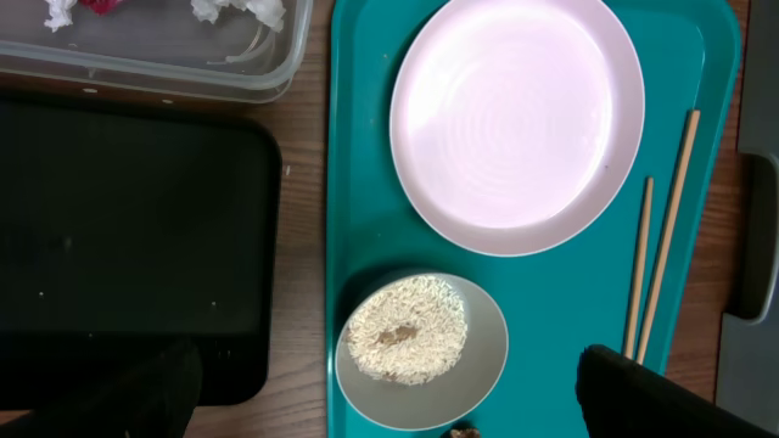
Query: How far apart sideways are the gripper tips and the plate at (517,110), and in what direction? Tell me briefly.
Result: 9cm to the right to line up with the plate.
Query: How much farther forward along the gripper's pointing direction is the rice than the fingertips? Tell me briefly.
Result: Something like 15cm.
Query: Tell me whether the jaws would still fall short of the plate once pushed 10cm along their axis.
Result: yes
Query: Does the rice lie on the left-hand or right-hand side of the gripper? Tell me briefly.
Result: Right, that's it.
Query: The teal tray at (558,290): still ahead of the fingertips after they advance 10cm in the direction they face?
Result: yes
